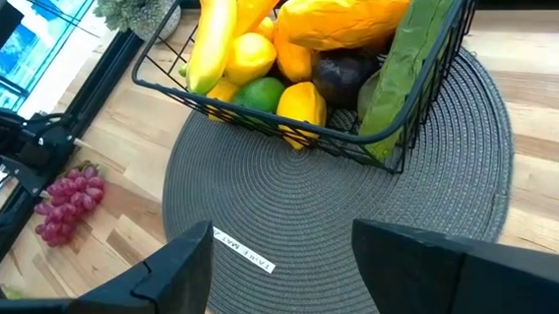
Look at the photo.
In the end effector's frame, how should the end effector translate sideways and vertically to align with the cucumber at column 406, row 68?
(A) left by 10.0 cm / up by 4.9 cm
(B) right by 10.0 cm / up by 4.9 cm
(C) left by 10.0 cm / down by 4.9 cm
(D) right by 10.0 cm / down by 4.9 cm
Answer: (B)
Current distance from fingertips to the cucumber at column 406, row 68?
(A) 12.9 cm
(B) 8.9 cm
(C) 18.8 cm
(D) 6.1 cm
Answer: (C)
